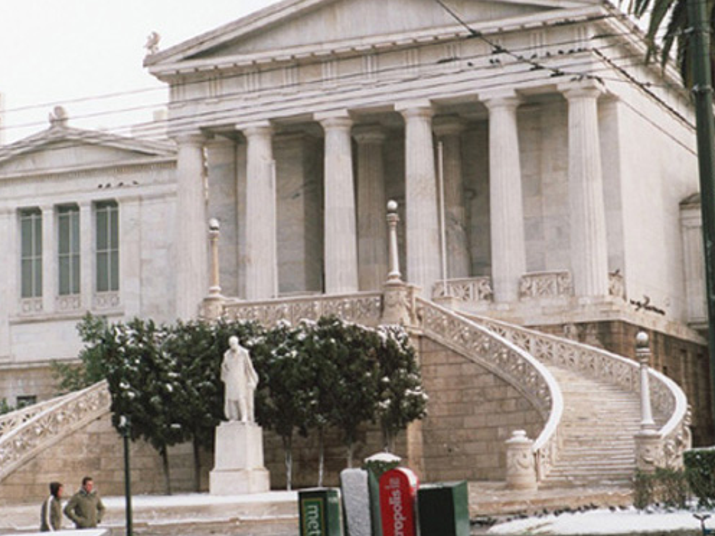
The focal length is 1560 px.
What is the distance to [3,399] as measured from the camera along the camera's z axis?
2382 inches

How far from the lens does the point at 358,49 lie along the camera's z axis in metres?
52.4

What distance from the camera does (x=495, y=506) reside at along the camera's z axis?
97.1ft

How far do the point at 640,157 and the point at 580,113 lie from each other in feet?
17.3

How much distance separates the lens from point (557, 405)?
3610 cm

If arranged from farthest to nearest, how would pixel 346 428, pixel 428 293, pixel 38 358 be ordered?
pixel 38 358
pixel 428 293
pixel 346 428

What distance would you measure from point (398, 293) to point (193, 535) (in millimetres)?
13799

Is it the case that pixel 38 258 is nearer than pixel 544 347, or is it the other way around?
pixel 544 347

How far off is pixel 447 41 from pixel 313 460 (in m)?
16.3

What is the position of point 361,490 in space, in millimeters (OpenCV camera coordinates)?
(36, 2257, 15834)

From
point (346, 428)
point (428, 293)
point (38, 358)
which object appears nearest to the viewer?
point (346, 428)

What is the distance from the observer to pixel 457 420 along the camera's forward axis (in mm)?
41116

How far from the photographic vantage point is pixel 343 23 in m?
52.9

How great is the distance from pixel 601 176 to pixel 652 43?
19.9 meters

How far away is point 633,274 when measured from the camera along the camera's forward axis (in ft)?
171

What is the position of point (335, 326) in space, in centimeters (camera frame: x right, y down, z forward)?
(-56, 147, 3934)

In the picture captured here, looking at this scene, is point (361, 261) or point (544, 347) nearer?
point (544, 347)

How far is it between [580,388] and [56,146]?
31.2m

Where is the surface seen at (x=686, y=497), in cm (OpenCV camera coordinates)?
(493, 344, 2331)

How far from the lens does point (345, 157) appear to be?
175 ft

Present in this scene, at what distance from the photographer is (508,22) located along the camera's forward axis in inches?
1951

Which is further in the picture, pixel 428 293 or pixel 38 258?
pixel 38 258

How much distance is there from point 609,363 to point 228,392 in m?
9.82
